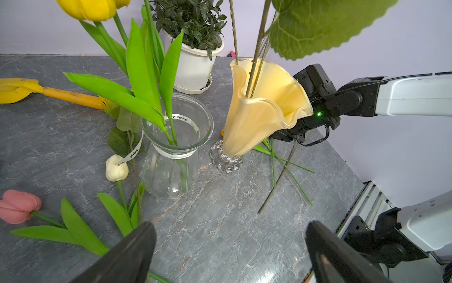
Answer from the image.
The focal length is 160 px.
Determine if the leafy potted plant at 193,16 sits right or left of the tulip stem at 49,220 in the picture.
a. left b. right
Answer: b.
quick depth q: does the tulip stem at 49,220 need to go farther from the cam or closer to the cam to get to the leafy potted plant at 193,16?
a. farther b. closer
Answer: a.
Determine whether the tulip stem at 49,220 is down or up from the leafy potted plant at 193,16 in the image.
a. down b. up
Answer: a.
